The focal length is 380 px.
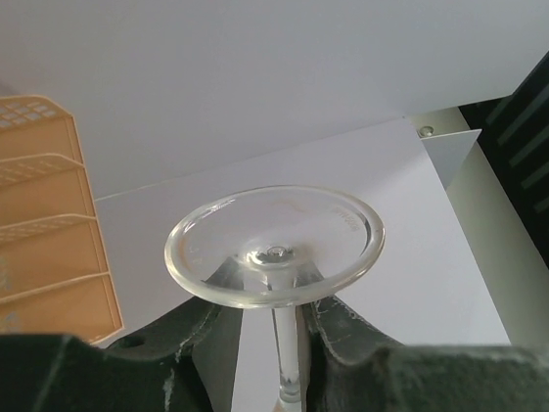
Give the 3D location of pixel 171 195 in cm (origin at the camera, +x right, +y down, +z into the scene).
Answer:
(-22.8, -2.4, 85.8)

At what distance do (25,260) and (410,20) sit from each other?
0.694 metres

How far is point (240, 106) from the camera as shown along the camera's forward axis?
708 mm

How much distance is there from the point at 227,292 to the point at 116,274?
764 mm

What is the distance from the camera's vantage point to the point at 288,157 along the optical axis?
0.878 m

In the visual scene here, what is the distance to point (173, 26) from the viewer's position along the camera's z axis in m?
0.527

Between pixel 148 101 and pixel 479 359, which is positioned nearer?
pixel 479 359

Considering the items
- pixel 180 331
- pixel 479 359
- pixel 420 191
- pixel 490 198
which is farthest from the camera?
pixel 490 198

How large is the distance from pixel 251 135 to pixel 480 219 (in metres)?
1.774

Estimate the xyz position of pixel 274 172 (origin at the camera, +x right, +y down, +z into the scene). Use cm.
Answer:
(0.1, -7.5, 86.5)

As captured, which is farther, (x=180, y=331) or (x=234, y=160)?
(x=234, y=160)

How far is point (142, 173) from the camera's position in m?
0.825

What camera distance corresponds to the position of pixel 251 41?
0.582 m

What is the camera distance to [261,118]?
2.492 feet

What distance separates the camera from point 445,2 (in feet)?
1.959

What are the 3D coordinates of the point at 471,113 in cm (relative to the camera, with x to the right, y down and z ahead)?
(123.6, -58.4, 232.3)

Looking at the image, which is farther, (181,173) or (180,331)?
(181,173)

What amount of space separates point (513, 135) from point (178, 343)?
95.39 inches

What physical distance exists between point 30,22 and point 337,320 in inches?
21.95

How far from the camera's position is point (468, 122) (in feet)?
7.718

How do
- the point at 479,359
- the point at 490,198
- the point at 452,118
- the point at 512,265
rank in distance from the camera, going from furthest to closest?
the point at 452,118, the point at 490,198, the point at 512,265, the point at 479,359

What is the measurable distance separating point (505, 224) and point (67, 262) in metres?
2.193

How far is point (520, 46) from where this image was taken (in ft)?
2.445
